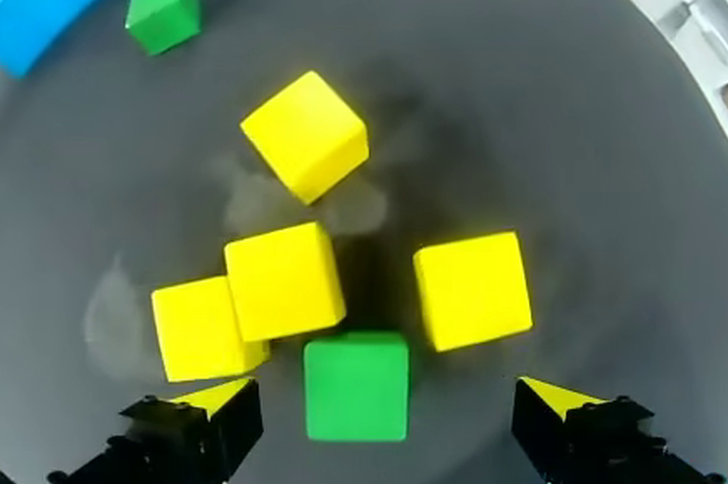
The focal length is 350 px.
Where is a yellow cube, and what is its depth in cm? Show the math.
Location: (284, 281)
Opposite edges: (273, 231), (295, 332)
Apparent size = sqrt((295 - 273)**2 + (332 - 231)**2) = 103 px
Physical size ~ 2.9 cm
Distance from the camera = focal length * physical size / apparent size = 350 * 2.9 / 103 = 9.9 cm
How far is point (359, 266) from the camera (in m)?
0.126
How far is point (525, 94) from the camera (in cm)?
13.3
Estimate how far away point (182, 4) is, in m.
0.108
